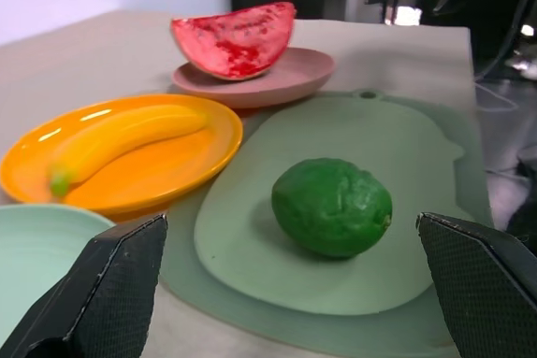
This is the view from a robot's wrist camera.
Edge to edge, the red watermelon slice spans 7.8 centimetres.
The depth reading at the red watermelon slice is 43.8 centimetres.
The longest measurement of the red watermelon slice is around 13.3 centimetres.
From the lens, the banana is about 32.0 centimetres away.
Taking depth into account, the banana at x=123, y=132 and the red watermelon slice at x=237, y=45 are 19.5 centimetres apart.
